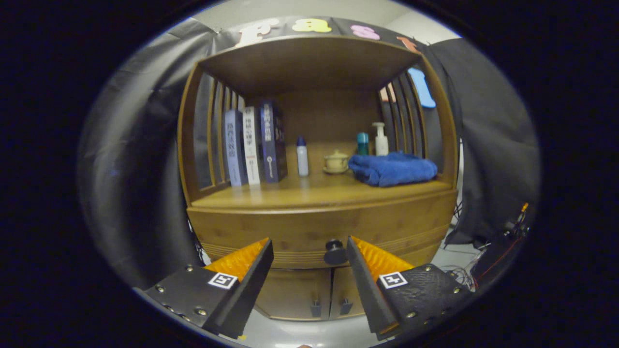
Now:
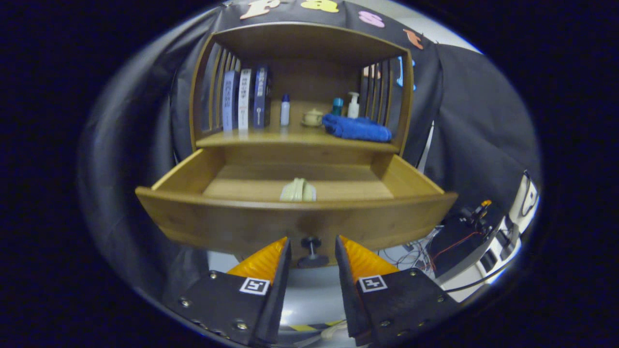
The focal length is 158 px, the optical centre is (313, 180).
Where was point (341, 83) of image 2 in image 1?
[360, 113]
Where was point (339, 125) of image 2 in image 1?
[373, 169]
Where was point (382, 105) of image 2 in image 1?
[415, 131]
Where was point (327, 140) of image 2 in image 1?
[360, 194]
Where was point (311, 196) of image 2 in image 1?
hidden
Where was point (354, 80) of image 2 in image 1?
[373, 108]
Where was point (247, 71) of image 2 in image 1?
[250, 110]
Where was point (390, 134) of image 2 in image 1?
[436, 168]
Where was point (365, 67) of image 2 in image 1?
[382, 89]
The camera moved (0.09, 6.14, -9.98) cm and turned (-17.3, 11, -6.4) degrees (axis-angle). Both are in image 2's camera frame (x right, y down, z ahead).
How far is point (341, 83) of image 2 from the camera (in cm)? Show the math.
Same point in image 1: (360, 113)
Lens distortion: too large to triangulate
Depth ≈ 55.6 cm
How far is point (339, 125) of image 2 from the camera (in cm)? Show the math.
Same point in image 1: (373, 169)
Lens distortion: too large to triangulate
Depth ≈ 39.0 cm
